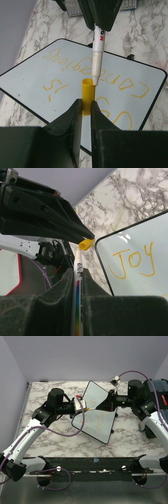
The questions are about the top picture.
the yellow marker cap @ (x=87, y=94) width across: 1.2 cm
